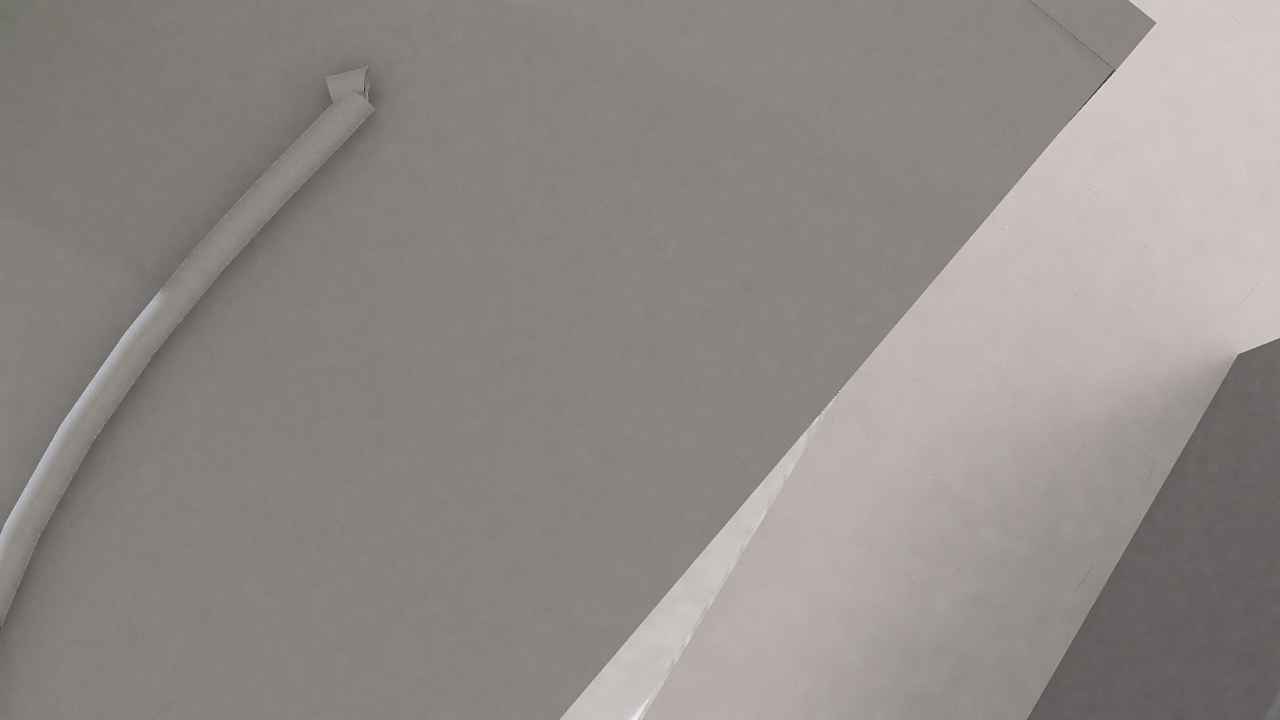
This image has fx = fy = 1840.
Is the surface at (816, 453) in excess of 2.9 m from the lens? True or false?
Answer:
false
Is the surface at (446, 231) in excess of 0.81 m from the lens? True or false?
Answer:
false
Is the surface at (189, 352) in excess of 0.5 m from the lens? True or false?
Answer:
false
